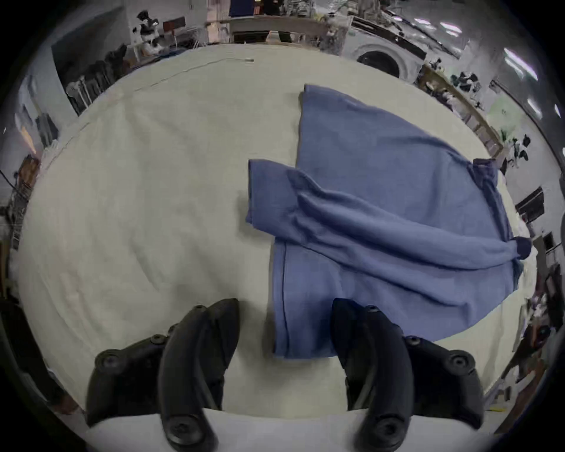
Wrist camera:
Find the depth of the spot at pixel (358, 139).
The spot at pixel (358, 139) sits about 16cm away.
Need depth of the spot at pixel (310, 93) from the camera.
Maybe 17cm.
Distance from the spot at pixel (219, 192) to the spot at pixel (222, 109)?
About 12cm apart.
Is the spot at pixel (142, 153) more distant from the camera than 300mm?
Nope.
